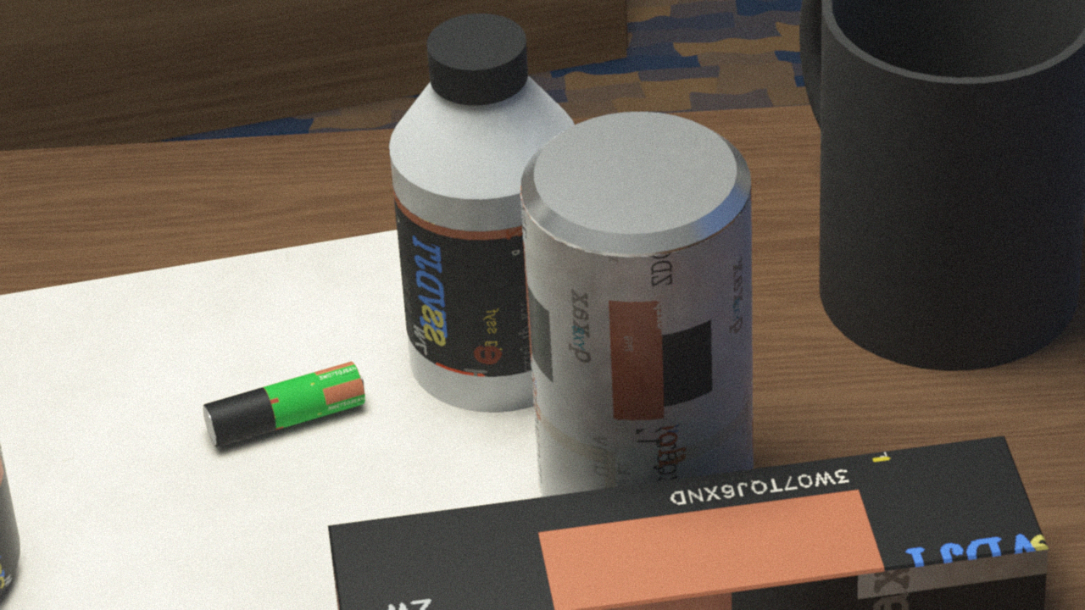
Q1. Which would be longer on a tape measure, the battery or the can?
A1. the can

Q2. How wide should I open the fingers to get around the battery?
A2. approx. 1.4 cm

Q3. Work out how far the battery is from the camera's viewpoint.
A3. approx. 102.8 cm

